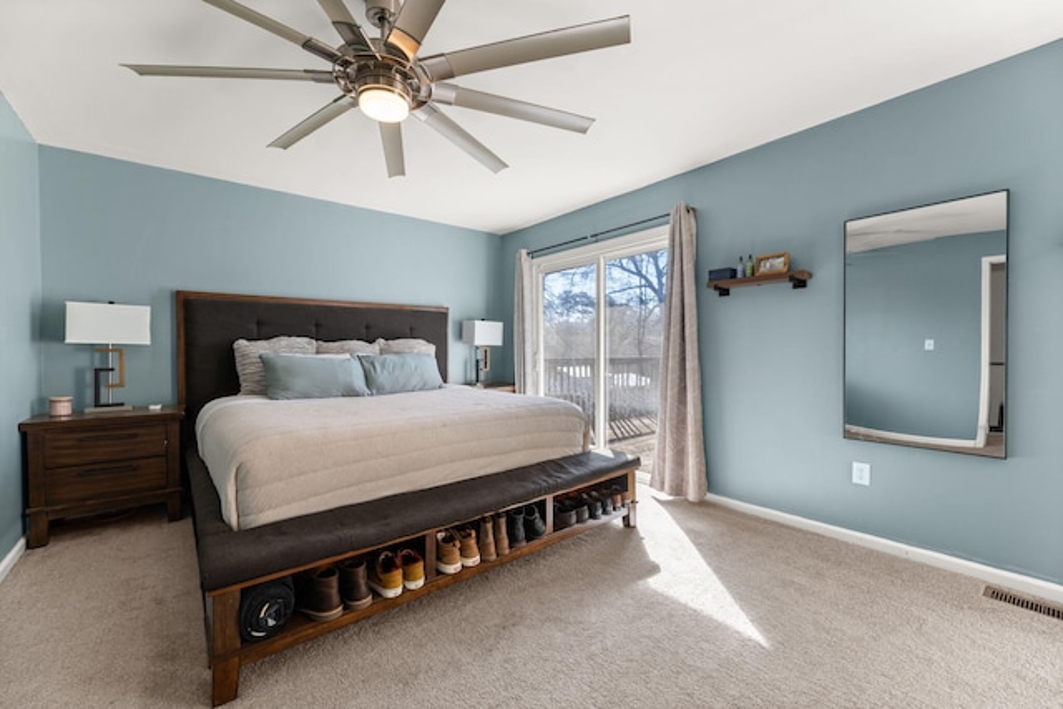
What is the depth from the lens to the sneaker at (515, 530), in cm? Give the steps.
Edges: (513, 509), (517, 547)
Actual span across the view ~ 19.4 cm
Span in pixels = sqrt((517 - 513)**2 + (547 - 509)**2) = 38 px
Focal length ~ 450 px
Depth = focal length * actual span / span in pixels = 450 * 19.4 / 38 = 229.7 cm
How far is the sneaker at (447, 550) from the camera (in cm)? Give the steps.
Edges: (448, 530), (448, 575)
Actual span across the view ~ 19.9 cm
Span in pixels = 575 - 530 = 45 px
Depth = focal length * actual span / span in pixels = 450 * 19.9 / 45 = 199.0 cm
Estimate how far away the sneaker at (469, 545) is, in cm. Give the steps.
Edges: (466, 527), (471, 567)
Actual span across the view ~ 18.5 cm
Span in pixels = sqrt((471 - 466)**2 + (567 - 527)**2) = 40 px
Depth = focal length * actual span / span in pixels = 450 * 18.5 / 40 = 208.1 cm
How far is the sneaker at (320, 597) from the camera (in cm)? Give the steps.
Edges: (320, 568), (320, 621)
Actual span across the view ~ 19.4 cm
Span in pixels = 621 - 568 = 53 px
Depth = focal length * actual span / span in pixels = 450 * 19.4 / 53 = 164.7 cm
